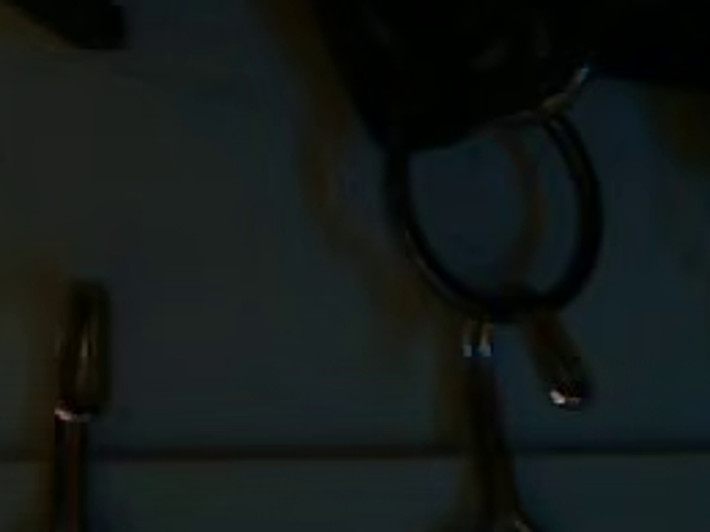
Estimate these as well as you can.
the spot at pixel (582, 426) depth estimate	10.6 cm
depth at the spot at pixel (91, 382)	9.3 cm
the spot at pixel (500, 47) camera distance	9.5 cm
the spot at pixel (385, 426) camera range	10.6 cm
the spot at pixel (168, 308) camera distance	10.4 cm
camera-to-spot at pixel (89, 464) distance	9.3 cm
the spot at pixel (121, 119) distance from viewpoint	10.6 cm
